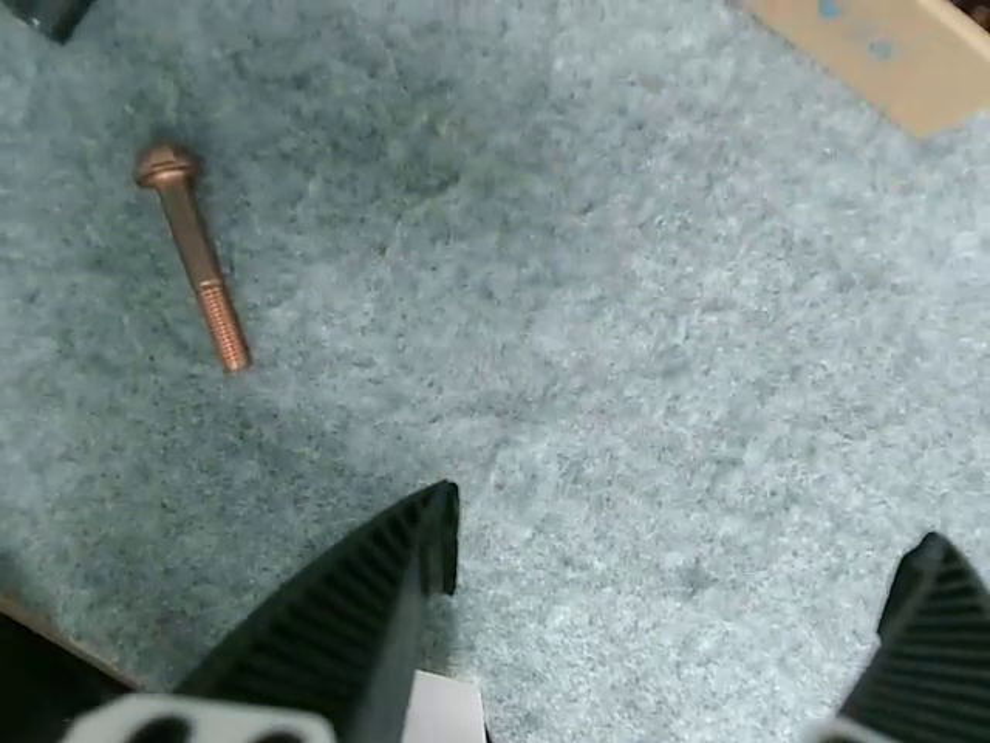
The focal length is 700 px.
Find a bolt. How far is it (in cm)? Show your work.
Pixel: (194, 256)
Opposite edges: (153, 145), (247, 344)
Apparent size = sqrt((247 - 153)^2 + (344 - 145)^2) = 220 px
Actual size: about 6.7 cm
Distance from the camera = focal length * actual size / apparent size = 700 * 6.7 / 220 = 21.3 cm
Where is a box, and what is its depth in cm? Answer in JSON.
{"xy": [882, 47], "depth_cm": 22.3}
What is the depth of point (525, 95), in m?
0.23
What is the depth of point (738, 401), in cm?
24.4
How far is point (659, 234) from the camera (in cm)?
24.0
